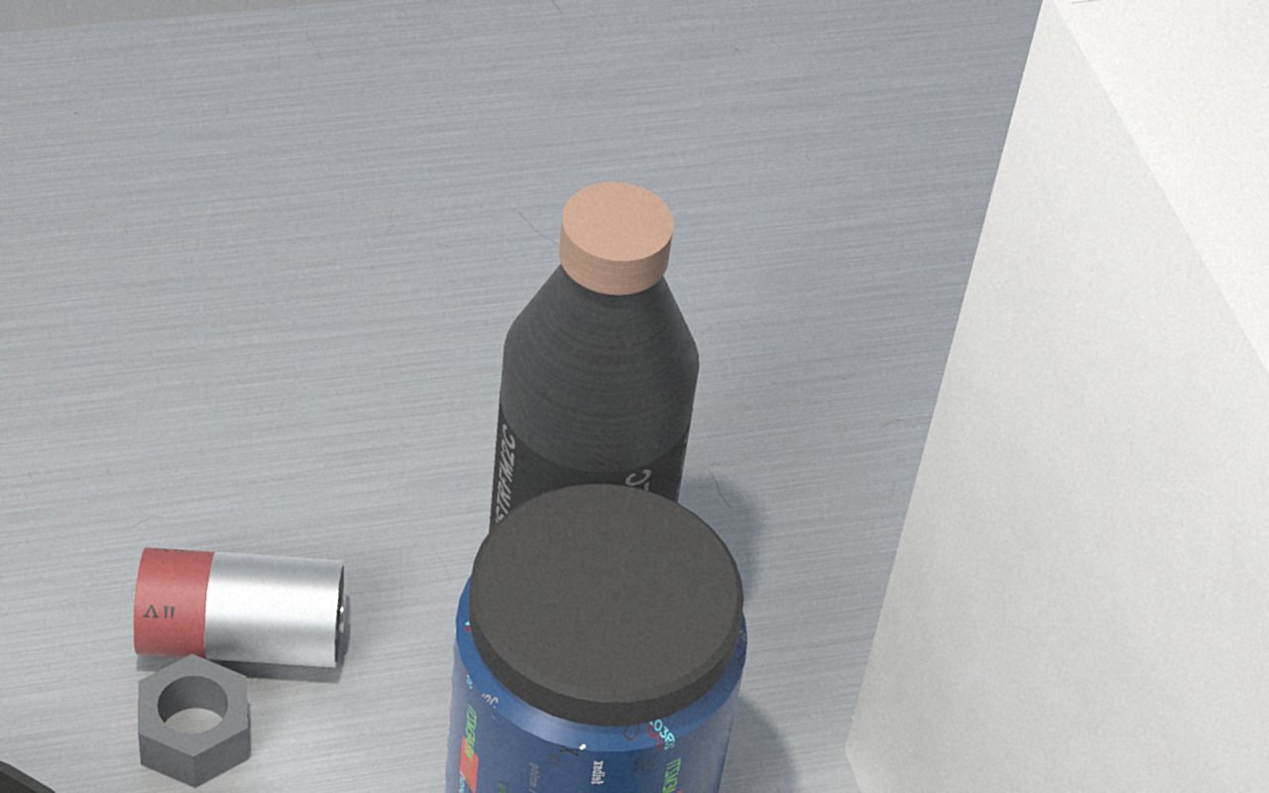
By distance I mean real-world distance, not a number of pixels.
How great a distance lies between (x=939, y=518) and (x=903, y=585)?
41 millimetres

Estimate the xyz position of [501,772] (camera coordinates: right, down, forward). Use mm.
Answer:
(-37, 103, 728)

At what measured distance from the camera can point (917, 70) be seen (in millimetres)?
1035

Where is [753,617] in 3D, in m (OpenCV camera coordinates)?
(0.038, 0.071, 0.851)

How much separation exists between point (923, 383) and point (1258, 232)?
14.97 inches

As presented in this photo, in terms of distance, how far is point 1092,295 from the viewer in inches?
23.42

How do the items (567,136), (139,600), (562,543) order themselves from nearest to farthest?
(562,543) < (139,600) < (567,136)

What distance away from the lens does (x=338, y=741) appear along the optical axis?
31.70 inches

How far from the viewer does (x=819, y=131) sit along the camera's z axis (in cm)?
100.7

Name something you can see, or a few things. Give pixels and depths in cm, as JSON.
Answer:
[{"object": "battery", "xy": [239, 607], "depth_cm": 79.8}, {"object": "jar", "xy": [596, 649], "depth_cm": 70.2}]

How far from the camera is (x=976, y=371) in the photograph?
2.194 feet

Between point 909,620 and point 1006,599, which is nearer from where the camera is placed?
point 1006,599

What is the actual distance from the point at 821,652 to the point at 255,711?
0.179 meters

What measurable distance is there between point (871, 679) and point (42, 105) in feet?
1.302

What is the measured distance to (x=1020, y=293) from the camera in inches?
24.95

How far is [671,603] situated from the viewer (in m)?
0.714

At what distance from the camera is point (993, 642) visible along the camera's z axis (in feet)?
2.246
